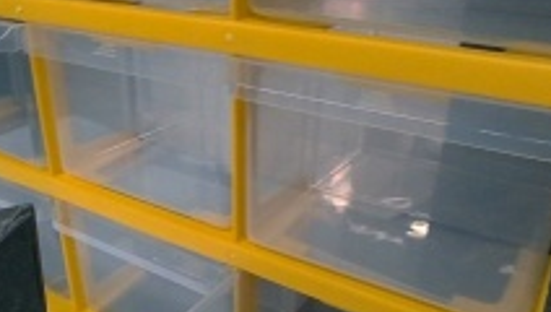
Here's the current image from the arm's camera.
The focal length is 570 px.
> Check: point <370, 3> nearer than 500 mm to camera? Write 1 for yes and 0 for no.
1
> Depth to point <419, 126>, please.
177 mm
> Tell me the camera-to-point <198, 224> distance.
257 mm
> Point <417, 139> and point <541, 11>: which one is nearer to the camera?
Point <541, 11>
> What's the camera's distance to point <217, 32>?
209 mm
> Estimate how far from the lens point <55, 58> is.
255 mm
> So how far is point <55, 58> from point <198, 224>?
100 mm
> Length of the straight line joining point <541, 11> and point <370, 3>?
50 mm
